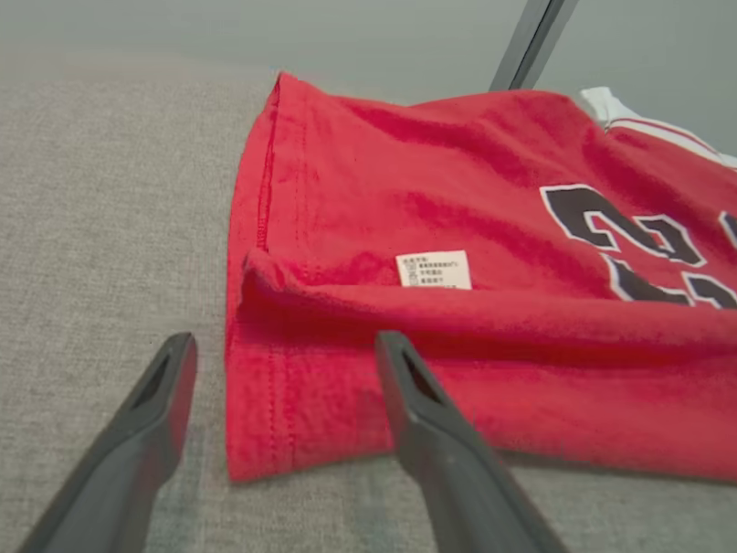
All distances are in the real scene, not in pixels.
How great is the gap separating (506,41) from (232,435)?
678mm

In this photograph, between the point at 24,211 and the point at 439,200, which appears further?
the point at 439,200

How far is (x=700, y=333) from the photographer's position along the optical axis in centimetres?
17.3

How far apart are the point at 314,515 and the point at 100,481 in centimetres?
6.9

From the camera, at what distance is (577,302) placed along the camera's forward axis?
0.539 ft

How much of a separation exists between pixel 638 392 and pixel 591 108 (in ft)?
0.871

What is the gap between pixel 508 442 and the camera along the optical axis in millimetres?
141

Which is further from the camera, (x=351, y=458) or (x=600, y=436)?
(x=600, y=436)

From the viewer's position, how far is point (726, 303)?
0.219m

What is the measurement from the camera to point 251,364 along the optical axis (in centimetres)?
13.4

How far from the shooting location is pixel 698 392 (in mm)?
176

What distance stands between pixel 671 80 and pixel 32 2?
88.5 centimetres

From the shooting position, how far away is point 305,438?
0.123 m

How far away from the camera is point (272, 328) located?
0.463ft

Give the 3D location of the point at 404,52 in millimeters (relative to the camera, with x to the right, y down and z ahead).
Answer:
(47, -302, 635)

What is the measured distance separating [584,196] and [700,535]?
0.542ft

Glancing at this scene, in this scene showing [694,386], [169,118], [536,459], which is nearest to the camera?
[536,459]

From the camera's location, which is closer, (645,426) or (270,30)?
(645,426)

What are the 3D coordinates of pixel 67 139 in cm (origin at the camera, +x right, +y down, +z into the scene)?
(-14.7, -6.9, 20.3)

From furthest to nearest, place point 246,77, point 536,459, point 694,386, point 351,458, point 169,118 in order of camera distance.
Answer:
point 246,77 → point 169,118 → point 694,386 → point 536,459 → point 351,458

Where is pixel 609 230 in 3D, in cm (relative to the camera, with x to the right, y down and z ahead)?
(11.8, -2.2, 24.0)

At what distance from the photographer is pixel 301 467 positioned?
121mm

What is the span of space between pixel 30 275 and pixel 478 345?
0.512 feet
